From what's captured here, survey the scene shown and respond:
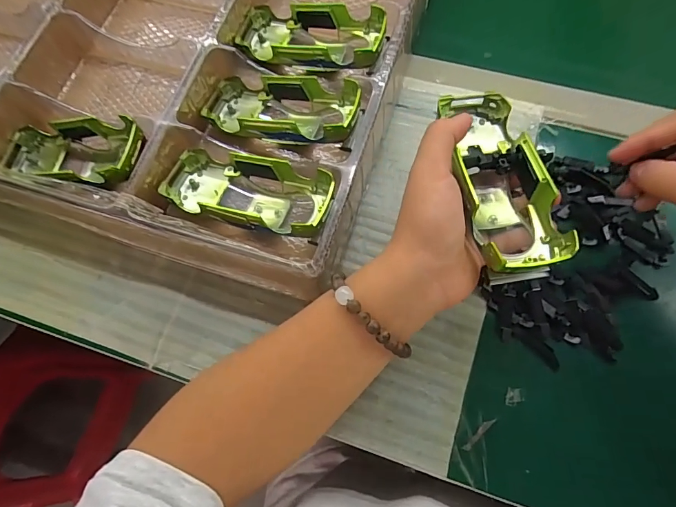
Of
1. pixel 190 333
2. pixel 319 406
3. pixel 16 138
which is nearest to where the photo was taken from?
pixel 319 406

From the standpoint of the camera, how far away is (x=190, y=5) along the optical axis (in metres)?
0.396

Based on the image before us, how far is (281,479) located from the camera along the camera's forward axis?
449 mm

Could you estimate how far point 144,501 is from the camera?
206 millimetres

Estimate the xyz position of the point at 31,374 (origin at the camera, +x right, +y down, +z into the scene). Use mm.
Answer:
(-493, 194, 638)

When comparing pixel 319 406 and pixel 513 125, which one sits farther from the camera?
pixel 513 125

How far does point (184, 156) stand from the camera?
12.50 inches

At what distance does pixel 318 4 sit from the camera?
34.8 centimetres

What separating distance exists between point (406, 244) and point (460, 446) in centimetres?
15.2

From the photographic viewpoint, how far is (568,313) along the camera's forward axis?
0.291 m

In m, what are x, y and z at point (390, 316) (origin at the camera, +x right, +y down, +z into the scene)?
(0.030, 0.036, 0.227)

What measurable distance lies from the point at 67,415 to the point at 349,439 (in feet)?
3.223

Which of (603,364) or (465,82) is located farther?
(465,82)

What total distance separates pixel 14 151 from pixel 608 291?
49.4cm

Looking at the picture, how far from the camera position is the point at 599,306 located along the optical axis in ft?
0.959

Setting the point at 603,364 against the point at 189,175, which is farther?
the point at 189,175

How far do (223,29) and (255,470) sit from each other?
1.099 feet

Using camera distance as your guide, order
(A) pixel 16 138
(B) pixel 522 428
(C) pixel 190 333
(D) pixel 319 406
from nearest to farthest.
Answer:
(D) pixel 319 406 < (B) pixel 522 428 < (C) pixel 190 333 < (A) pixel 16 138

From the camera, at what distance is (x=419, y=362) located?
28.8 centimetres

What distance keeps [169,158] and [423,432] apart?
0.912ft

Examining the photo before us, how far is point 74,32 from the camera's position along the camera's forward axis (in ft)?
1.192

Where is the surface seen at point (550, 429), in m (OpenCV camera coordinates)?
(0.147, 0.122, 0.275)

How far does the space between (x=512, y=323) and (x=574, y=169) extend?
142 millimetres
